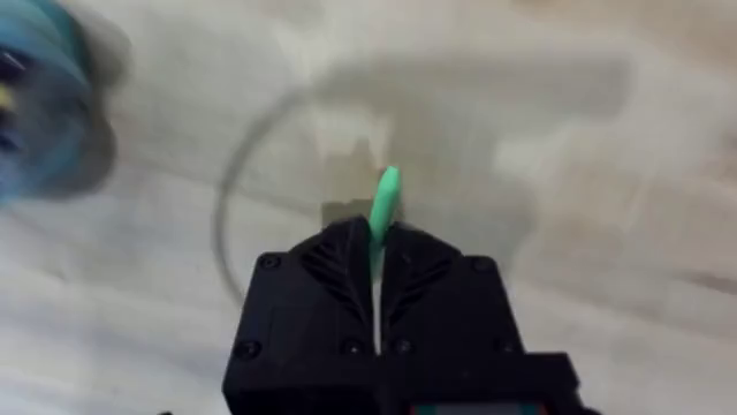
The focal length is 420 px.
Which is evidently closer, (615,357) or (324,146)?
(324,146)

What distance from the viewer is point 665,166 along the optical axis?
23.8 cm

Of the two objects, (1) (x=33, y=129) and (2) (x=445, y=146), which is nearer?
(1) (x=33, y=129)

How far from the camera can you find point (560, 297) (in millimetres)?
255

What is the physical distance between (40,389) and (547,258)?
0.315m

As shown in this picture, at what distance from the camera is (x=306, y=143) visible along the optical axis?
0.228m

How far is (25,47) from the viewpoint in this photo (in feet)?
0.525

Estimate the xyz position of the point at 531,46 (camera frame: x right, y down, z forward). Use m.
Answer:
(0.082, -0.081, 0.219)

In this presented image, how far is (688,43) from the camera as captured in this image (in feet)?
0.723

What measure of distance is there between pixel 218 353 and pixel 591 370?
0.763 ft

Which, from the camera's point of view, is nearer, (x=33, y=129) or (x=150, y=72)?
(x=33, y=129)

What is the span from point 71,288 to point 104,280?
0.020m

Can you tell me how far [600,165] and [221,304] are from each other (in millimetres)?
232

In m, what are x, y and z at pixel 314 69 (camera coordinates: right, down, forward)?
(-0.030, -0.069, 0.219)

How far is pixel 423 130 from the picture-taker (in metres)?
0.229

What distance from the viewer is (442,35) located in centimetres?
21.6

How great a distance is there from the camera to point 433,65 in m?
0.220

